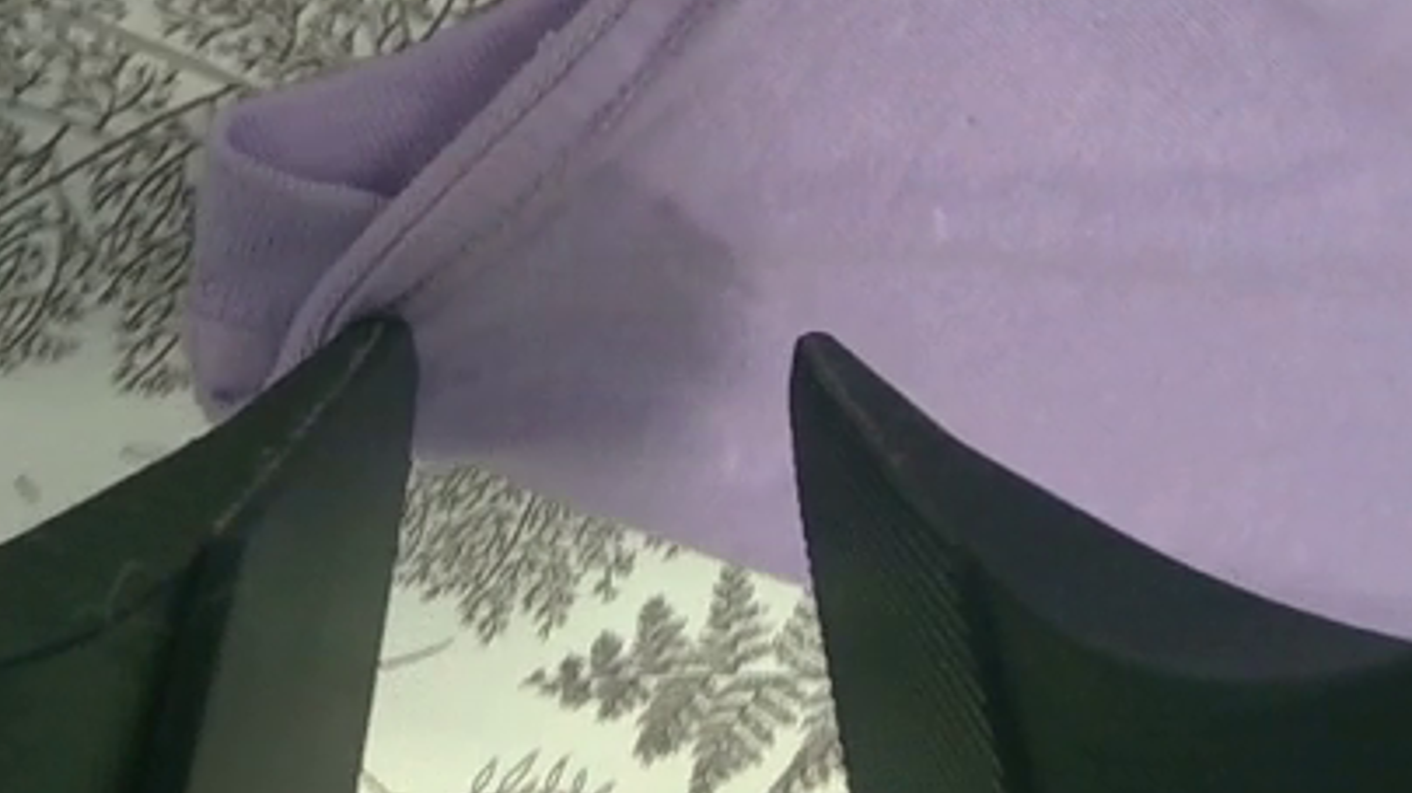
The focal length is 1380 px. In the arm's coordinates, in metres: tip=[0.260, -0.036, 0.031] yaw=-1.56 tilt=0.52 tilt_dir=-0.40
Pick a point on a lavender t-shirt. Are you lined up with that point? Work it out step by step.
Lavender t-shirt: pixel (1207, 40)
Spot straight below the gripper: (568, 312)
Offset right in the image ≈ 0.075 m
Offset up in the image ≈ 0.029 m
Image right, in the arm's axes = (cos(yaw), sin(yaw)) = (cos(-1.56), sin(-1.56)) = (0.011, -1.000)
Image up, in the arm's axes = (-sin(yaw), cos(yaw)) = (1.000, 0.011)
Move = offset right · image right + offset up · image up = 0.075 · (0.011, -1.000) + 0.029 · (1.000, 0.011) = (0.030, -0.075) m
Target = tip + move = (0.260, -0.036) + (0.030, -0.075) = (0.290, -0.111) m
Length of the move = √(0.030² + (-0.075)²) = 0.081 m
Lined up (within 0.02 m)? 0.081 ≥ 0.02, so no
